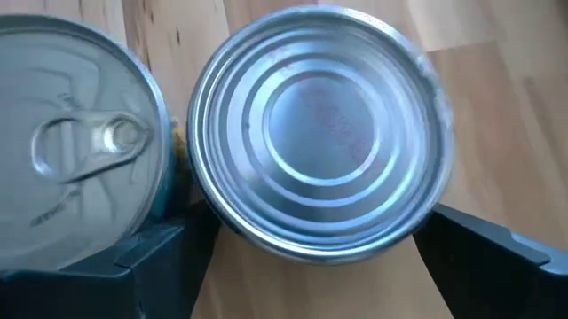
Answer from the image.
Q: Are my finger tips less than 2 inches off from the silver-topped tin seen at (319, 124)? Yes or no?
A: yes
